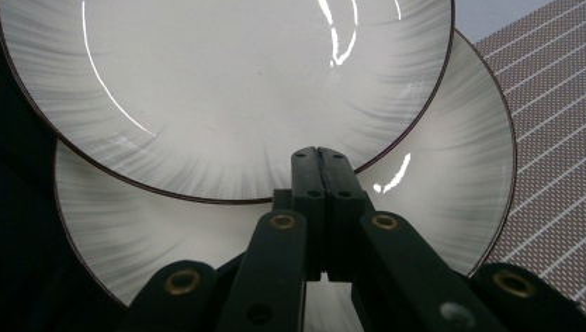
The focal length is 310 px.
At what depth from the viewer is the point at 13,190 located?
8.67 inches

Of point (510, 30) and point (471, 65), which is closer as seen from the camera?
point (471, 65)

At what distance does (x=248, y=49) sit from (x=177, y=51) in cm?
4.1

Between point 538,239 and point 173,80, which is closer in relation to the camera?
point 538,239

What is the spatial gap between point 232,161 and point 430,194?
0.10m

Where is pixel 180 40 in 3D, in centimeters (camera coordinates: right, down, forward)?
(-6.6, -7.4, 17.9)

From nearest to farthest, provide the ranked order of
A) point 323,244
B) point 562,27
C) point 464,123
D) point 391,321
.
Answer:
point 391,321 → point 323,244 → point 464,123 → point 562,27

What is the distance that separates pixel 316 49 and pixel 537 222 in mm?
143

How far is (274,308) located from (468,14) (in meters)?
0.24

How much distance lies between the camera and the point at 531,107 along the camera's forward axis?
17.0cm

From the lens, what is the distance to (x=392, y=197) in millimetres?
139

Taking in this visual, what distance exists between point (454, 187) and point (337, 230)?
0.07 meters

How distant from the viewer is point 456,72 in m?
0.14

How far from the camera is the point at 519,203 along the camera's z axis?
0.477 ft

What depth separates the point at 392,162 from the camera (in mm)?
147

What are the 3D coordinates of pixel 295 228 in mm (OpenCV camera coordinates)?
(1, 14, 69)

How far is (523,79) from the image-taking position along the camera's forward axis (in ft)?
0.59

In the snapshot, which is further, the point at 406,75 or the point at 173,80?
the point at 173,80

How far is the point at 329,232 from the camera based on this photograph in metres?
0.08

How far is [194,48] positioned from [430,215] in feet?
0.51

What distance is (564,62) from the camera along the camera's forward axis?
0.606ft

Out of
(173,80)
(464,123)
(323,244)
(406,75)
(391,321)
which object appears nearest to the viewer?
(391,321)

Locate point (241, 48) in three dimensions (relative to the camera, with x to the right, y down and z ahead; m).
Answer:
(-0.031, -0.070, 0.181)
